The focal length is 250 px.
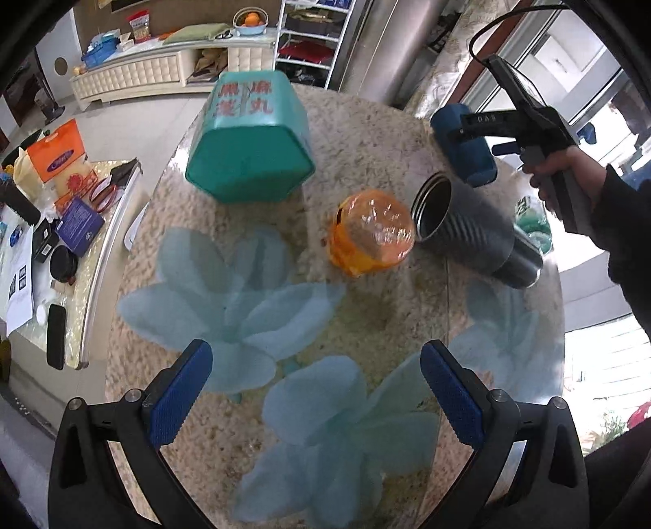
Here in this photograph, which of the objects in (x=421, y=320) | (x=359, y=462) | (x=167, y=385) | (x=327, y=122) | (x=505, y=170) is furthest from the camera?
(x=505, y=170)

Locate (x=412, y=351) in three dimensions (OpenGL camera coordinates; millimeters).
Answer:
(87, -77, -217)

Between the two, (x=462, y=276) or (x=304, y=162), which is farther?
(x=462, y=276)

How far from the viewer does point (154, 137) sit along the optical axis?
104.0 centimetres

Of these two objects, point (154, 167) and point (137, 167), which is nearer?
point (137, 167)

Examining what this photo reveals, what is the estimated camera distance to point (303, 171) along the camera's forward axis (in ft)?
0.639

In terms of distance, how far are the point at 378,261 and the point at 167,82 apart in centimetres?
181.3

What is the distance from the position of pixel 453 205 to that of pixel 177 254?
9.61 inches

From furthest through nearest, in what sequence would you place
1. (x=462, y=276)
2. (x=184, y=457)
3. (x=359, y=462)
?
(x=462, y=276) > (x=359, y=462) > (x=184, y=457)

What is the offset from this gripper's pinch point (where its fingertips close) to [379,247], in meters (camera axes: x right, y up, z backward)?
(0.043, 0.052, -0.049)

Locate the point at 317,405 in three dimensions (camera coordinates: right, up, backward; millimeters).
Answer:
(-3, -112, -186)

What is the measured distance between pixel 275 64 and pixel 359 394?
1485mm

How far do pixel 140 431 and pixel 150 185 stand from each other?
1.283 meters

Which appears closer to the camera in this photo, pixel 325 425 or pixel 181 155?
pixel 325 425

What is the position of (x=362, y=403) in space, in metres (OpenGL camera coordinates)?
(0.036, -0.115, -0.194)

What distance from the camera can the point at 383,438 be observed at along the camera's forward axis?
0.611 ft

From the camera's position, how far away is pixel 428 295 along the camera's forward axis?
9.37 inches

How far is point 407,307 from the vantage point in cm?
22.9

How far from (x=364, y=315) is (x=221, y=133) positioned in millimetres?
186

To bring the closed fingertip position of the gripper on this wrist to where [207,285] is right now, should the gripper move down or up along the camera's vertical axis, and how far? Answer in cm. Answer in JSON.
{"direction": "up", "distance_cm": 2.2}

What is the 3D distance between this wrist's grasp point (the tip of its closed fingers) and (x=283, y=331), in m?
0.078

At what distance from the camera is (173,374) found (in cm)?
7.7

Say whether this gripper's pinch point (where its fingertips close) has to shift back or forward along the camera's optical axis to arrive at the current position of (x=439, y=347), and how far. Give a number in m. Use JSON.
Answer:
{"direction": "back", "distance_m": 0.030}

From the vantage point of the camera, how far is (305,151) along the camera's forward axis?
17.3 cm

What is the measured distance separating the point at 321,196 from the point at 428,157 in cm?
18.5

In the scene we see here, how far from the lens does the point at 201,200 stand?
0.723 ft

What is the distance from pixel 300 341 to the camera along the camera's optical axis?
0.659 ft
